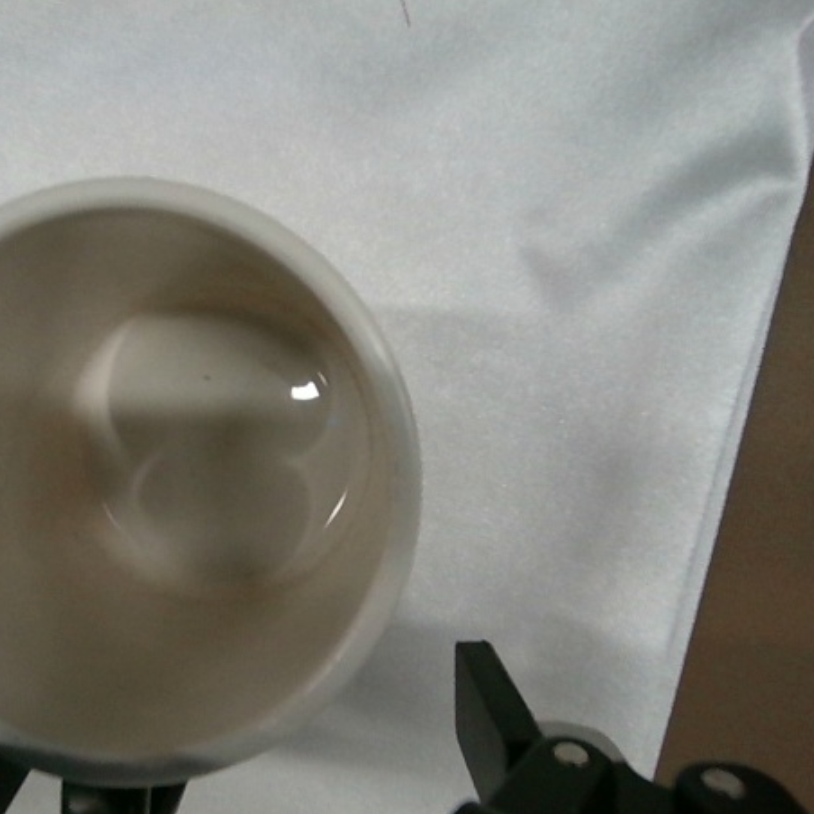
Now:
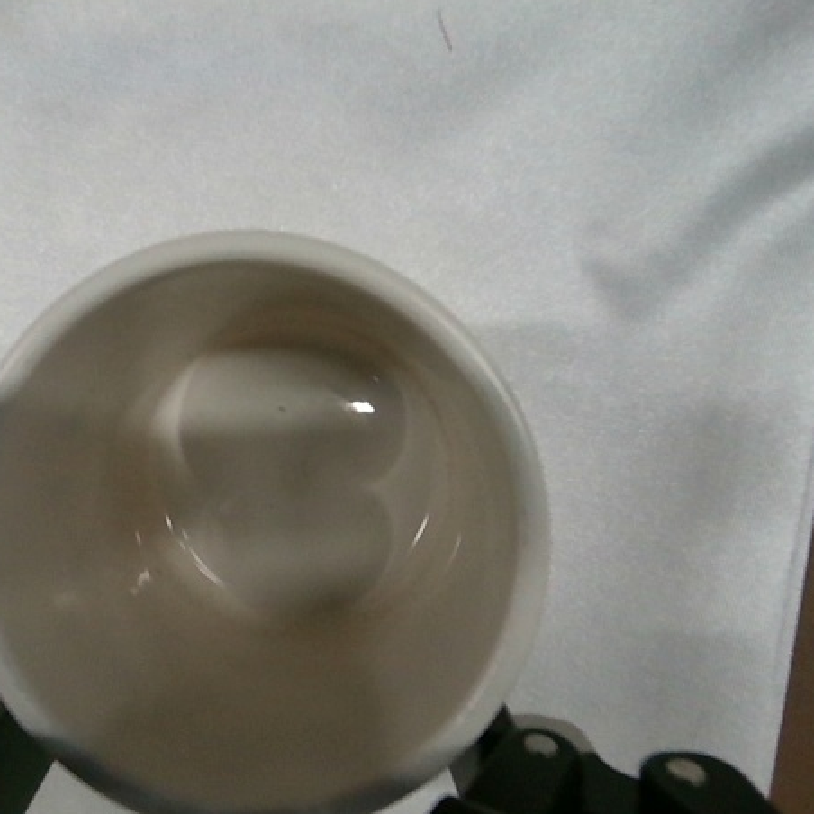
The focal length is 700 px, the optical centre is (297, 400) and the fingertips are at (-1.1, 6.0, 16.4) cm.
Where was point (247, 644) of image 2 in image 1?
[162, 608]
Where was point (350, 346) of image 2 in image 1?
[283, 320]
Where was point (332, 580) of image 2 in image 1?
[249, 551]
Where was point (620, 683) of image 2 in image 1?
[517, 666]
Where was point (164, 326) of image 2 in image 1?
[85, 279]
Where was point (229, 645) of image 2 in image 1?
[143, 608]
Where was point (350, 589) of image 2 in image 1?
[266, 560]
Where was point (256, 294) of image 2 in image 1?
[186, 248]
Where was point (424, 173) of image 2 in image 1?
[371, 147]
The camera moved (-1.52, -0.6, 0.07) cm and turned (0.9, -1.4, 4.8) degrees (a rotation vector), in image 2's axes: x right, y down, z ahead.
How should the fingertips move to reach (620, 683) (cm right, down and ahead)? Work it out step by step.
In image 1: (517, 666)
Lens distortion: small
Corrected for the turn = (517, 666) rotated by (-0.9, 1.4, -4.8) degrees = (560, 661)
Shift in x = 560 − 620 = -60 px
Pixels from centre = 560 − 297 = 263 px
Depth = (focal length × move right − pixels from centre × move ahead) ÷ shift = (700 × (-1.52) − 263 × 0.07) ÷ (-60) = (-1064 − 18.41) ÷ (-60) = -1082.41 ÷ (-60) = 18.0 cm
Right of the camera ≈ 8.4 cm
Down from the camera ≈ 7.4 cm
Offset = (right, down, depth) − fingertips = (8.4, 7.4, 18.0) − (-1.1, 6.0, 16.4) = (9.5, 1.4, 1.6) cm
Between the fingers? no
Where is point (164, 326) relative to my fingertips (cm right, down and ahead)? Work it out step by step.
In image 1: (85, 279)
Lens distortion: small
Corrected for the turn = (85, 279) rotated by (-0.9, 1.4, -4.8) degrees = (95, 308)
Shift in x = 95 − 164 = -69 px
Pixels from centre = 95 − 297 = -202 px
Depth = (focal length × move right − pixels from centre × move ahead) ÷ shift = (700 × (-1.52) − (-202) × 0.07) ÷ (-69) = (-1064 − (-14.14)) ÷ (-69) = -1049.86 ÷ (-69) = 15.2 cm
Right of the camera = (x − centre x) × depth ÷ focal length = (164 − 297) × 15.2 ÷ 700 = -2.9 cm
Down from the camera = (y − centre y) × depth ÷ focal length = (326 − 400) × 15.2 ÷ 700 = -1.6 cm
Offset = (right, down, depth) − fingertips = (-2.9, -1.6, 15.2) − (-1.1, 6.0, 16.4) = (-1.8, -7.6, -1.2) cm
Between the fingers? no
